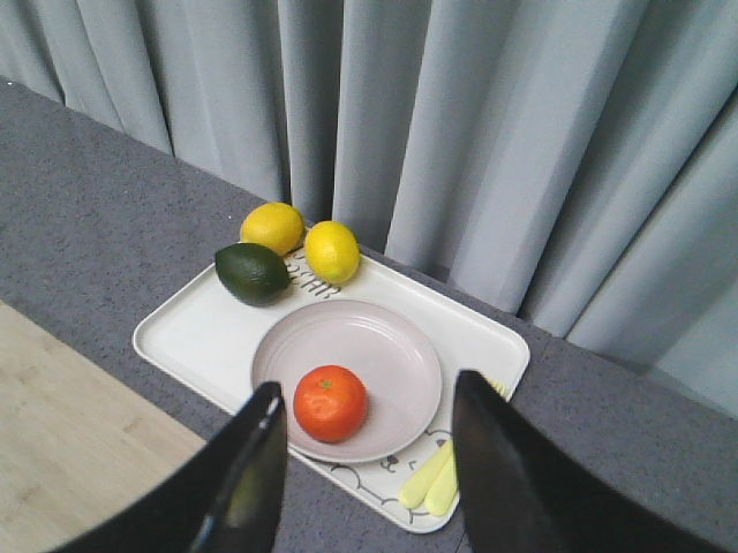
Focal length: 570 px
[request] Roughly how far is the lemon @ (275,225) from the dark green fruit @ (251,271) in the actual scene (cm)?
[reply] 8.1 cm
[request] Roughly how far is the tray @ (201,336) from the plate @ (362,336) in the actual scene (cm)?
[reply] 17.8 cm
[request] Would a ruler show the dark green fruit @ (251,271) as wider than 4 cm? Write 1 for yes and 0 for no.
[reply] 1
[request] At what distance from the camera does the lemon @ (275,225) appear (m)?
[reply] 0.681 m
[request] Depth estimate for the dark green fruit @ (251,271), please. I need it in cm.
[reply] 62.2 cm
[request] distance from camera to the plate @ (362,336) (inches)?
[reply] 25.4 in
